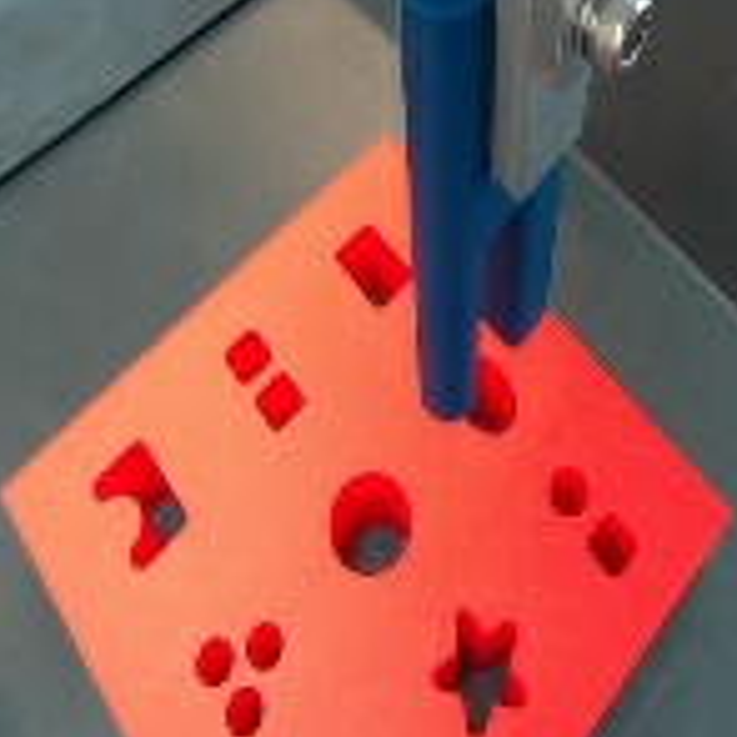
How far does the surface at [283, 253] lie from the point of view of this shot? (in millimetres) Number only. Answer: 402
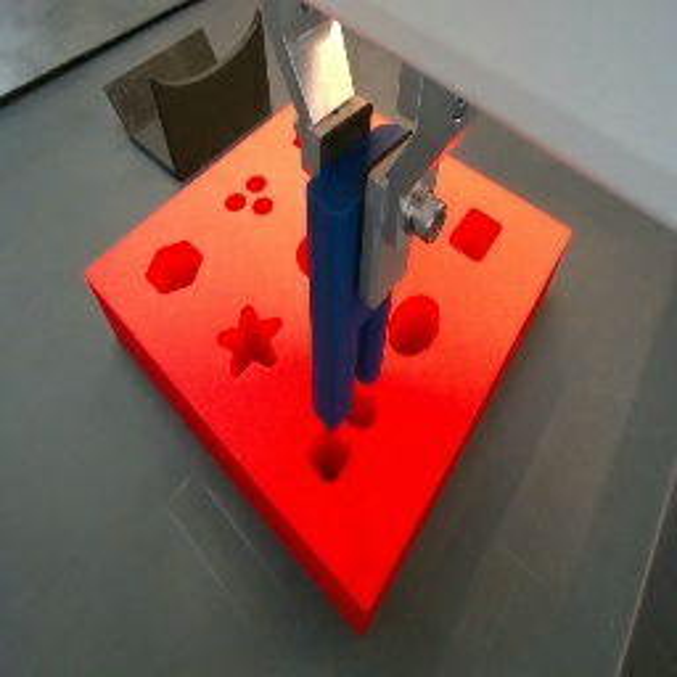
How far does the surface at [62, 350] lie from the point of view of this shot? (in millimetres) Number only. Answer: 296
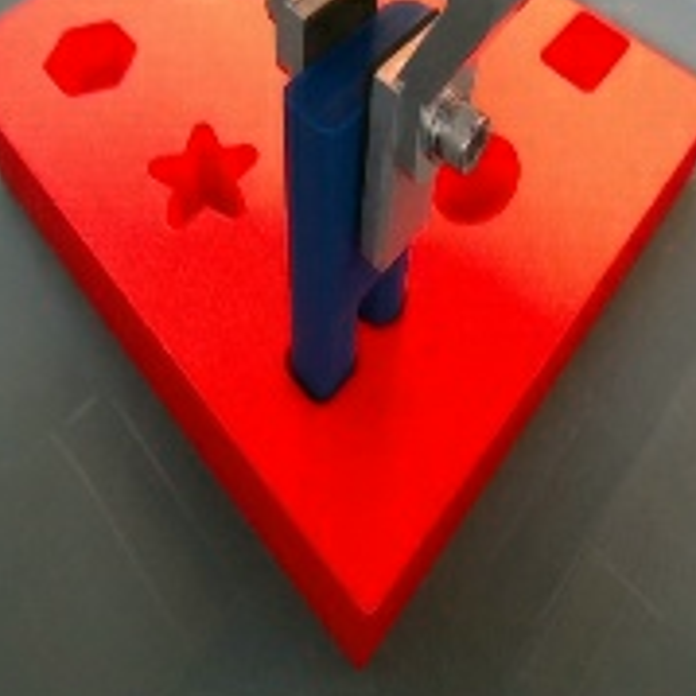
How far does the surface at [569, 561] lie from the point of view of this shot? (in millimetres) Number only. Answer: 209
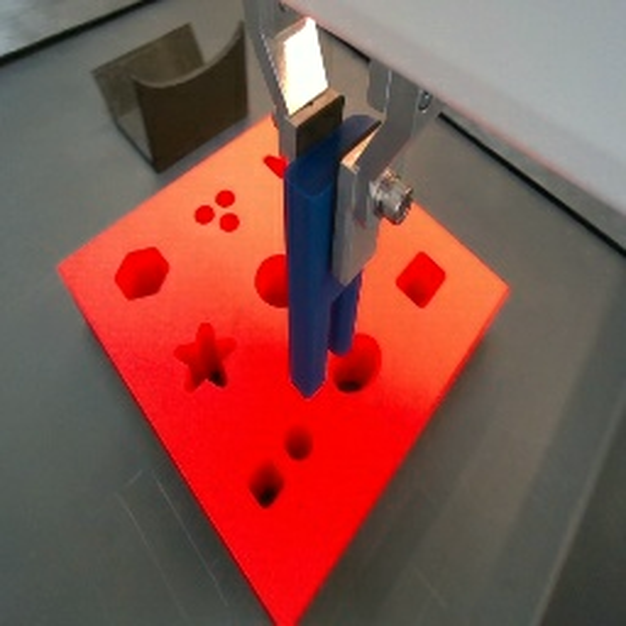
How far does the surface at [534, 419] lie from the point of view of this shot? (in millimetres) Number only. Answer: 289
